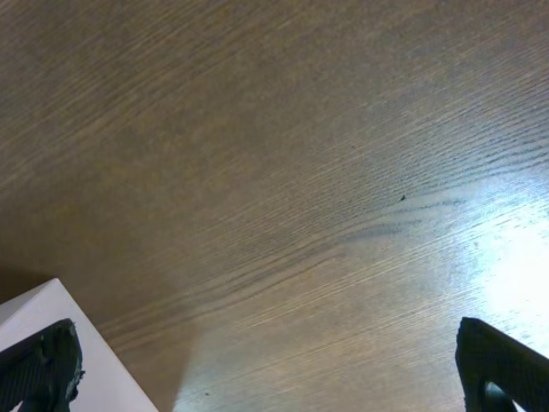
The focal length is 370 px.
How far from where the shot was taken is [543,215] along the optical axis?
0.278 metres

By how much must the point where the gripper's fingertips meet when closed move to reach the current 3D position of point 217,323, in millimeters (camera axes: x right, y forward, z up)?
(-46, 228, -68)

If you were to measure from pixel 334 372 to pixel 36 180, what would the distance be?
0.301 metres

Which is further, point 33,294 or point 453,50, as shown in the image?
point 33,294

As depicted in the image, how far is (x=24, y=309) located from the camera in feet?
0.904

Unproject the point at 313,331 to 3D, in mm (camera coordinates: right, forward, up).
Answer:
(33, 321, -108)

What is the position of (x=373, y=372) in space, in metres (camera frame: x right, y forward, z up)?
(0.087, 0.333, -0.148)

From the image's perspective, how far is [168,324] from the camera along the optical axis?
1.069 feet

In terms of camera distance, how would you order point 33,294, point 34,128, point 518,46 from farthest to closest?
point 33,294 > point 34,128 > point 518,46

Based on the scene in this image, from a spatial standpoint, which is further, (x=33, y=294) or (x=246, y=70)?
(x=33, y=294)

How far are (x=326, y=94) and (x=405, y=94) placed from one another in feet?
0.173

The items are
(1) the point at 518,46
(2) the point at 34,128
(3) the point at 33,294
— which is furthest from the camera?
(3) the point at 33,294

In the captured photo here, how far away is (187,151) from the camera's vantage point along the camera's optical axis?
0.273m

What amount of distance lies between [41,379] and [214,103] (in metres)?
0.214

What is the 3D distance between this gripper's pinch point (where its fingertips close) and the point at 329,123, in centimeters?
19.5

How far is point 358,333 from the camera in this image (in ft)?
1.048

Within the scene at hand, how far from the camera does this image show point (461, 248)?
28.9 centimetres

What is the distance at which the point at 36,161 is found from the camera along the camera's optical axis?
0.281 m

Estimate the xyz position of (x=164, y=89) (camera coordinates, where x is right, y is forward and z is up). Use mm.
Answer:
(-78, 259, 82)

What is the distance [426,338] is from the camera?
0.318 m

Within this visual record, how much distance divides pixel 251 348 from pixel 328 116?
0.690 feet

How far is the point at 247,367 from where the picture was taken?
0.338 metres

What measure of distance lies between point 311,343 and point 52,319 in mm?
218

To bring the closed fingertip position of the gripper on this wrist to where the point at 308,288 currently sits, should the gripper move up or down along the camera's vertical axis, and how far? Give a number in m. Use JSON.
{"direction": "down", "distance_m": 0.034}

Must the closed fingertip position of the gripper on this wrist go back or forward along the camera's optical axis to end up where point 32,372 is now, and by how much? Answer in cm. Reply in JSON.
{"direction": "back", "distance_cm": 2.1}

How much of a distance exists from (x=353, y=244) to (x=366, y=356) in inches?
4.29

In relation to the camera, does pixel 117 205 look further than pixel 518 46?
Yes
